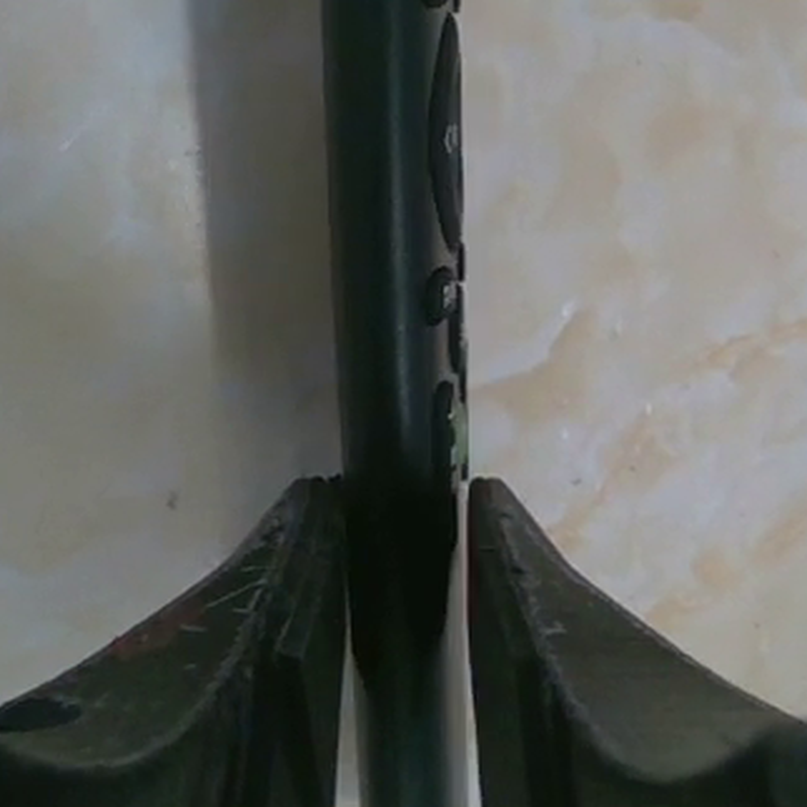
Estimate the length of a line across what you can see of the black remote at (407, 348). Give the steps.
True size ~ 1.6 cm
Opposite edges: (336, 351), (464, 347)
Size in the image = sqrt((464 - 336)**2 + (351 - 347)**2) = 128 px
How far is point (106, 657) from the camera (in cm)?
8.6
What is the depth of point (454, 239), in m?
0.131
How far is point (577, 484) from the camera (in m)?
0.185
